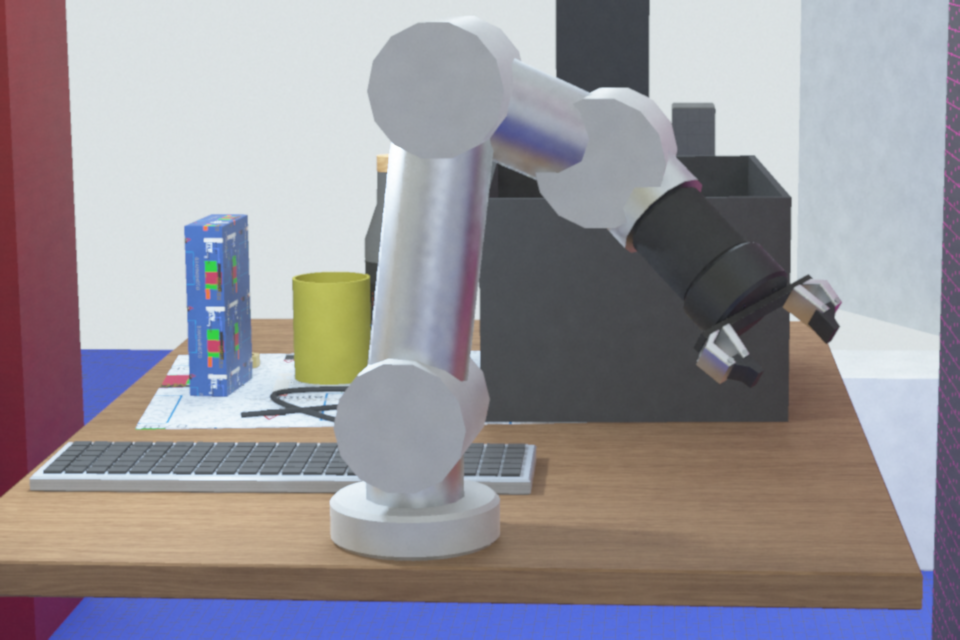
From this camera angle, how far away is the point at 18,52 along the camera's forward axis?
12.741 ft

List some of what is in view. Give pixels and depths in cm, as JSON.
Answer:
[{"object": "keyboard", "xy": [248, 467], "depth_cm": 188.4}, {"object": "mug", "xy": [331, 326], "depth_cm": 229.2}]

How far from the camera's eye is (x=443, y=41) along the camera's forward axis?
62.62 inches

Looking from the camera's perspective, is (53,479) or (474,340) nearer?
(53,479)

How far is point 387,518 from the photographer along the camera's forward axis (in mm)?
1653

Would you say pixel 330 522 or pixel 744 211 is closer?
pixel 330 522

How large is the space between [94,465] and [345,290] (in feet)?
1.530

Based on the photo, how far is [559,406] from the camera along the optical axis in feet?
6.932

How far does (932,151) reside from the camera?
7.018 m

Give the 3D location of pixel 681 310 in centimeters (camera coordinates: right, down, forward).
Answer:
(19.5, -0.9, 209.2)

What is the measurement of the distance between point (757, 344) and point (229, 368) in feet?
1.814

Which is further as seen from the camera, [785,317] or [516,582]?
[785,317]

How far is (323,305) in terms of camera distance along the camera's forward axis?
2288 millimetres

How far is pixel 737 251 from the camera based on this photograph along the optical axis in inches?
64.66

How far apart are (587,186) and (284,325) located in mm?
1046

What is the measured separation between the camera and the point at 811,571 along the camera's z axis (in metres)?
1.619

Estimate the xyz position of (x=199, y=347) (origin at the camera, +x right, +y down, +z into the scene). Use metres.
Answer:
(-0.291, 0.029, 2.242)

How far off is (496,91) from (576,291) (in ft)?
1.730
